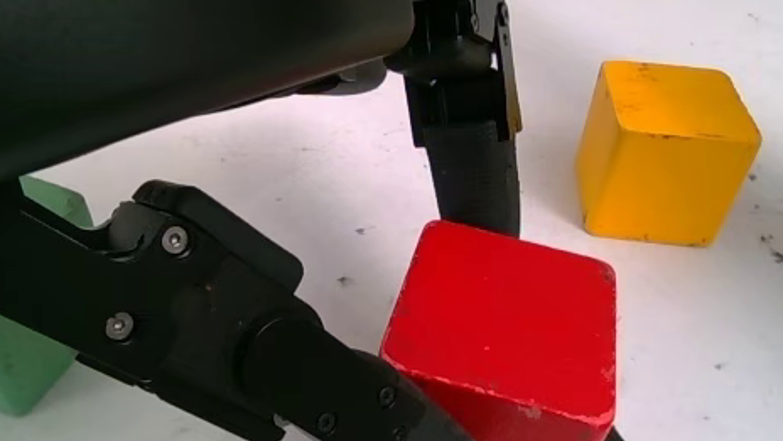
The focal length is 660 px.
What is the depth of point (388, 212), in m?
0.244
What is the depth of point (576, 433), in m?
0.121
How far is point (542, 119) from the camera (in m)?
0.291
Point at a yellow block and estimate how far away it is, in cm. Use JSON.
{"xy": [672, 137], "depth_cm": 20.6}
